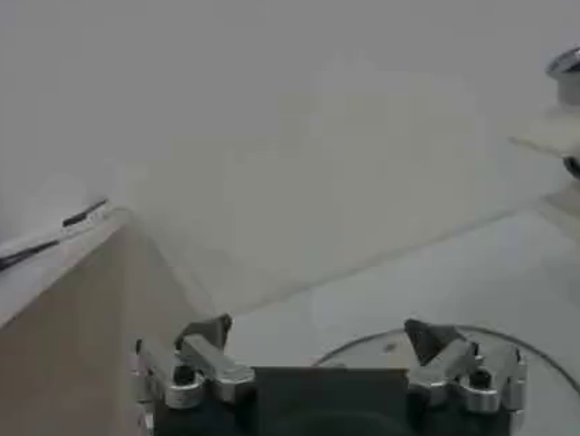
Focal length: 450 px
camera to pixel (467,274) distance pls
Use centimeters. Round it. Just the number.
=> 53
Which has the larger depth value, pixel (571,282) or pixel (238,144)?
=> pixel (238,144)
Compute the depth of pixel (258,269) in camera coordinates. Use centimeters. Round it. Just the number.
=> 66
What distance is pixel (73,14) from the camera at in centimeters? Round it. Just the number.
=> 57
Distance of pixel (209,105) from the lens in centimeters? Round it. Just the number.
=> 59
